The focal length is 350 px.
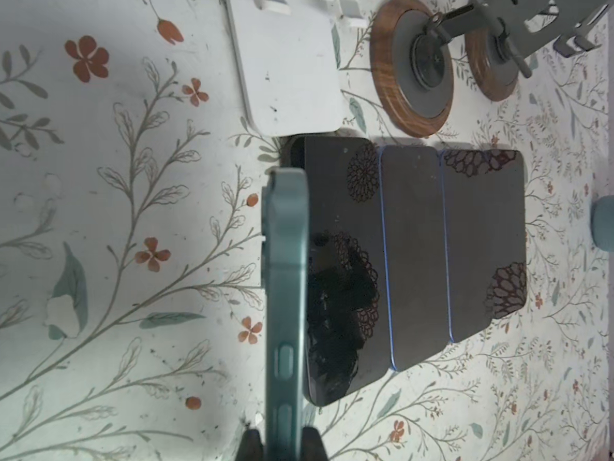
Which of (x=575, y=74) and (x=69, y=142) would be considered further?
(x=575, y=74)

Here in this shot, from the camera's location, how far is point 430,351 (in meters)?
0.265

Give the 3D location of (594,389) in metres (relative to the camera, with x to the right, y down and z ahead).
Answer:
(0.413, 0.217, 0.521)

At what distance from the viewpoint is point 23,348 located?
0.121m

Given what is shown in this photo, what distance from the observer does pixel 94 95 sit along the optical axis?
0.141 m

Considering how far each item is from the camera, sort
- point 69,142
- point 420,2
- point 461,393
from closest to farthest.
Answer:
1. point 69,142
2. point 420,2
3. point 461,393

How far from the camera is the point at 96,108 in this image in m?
0.141

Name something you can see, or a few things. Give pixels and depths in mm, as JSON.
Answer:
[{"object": "teal-edged phone", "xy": [285, 292], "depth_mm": 67}]

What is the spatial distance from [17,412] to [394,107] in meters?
0.258

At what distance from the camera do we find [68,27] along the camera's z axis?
137mm

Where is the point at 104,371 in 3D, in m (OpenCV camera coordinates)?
(-0.085, 0.055, 0.137)

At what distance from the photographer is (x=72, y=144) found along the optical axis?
0.135m

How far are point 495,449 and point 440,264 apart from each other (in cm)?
20.0

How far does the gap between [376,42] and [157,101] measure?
15.8cm

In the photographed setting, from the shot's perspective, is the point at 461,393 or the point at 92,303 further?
the point at 461,393

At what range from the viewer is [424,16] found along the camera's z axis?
27.0cm

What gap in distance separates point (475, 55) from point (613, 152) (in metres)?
0.469

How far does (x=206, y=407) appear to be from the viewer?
0.535 ft
